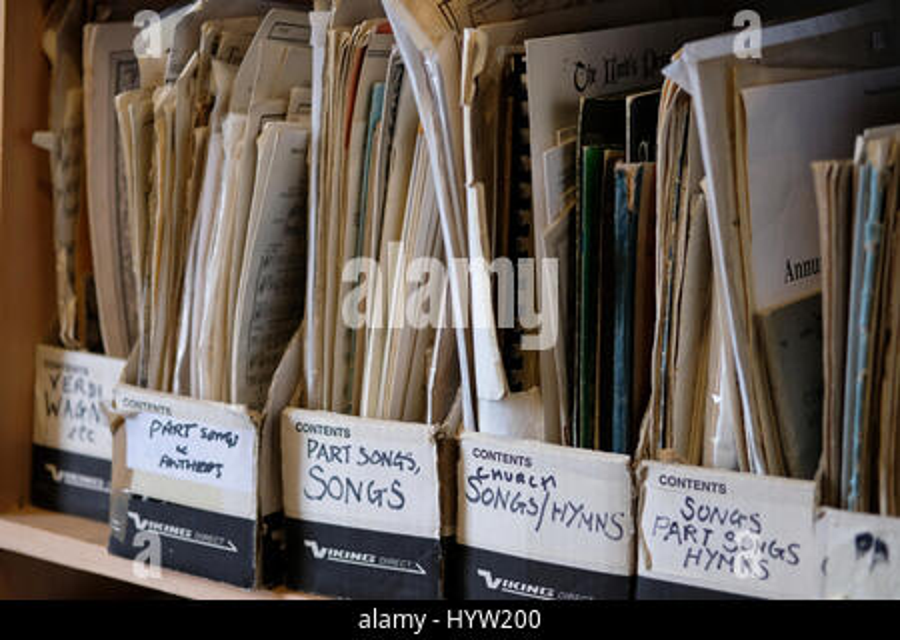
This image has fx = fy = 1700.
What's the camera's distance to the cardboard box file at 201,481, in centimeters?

Looks like 92 cm.

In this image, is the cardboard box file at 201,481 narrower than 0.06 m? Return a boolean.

False

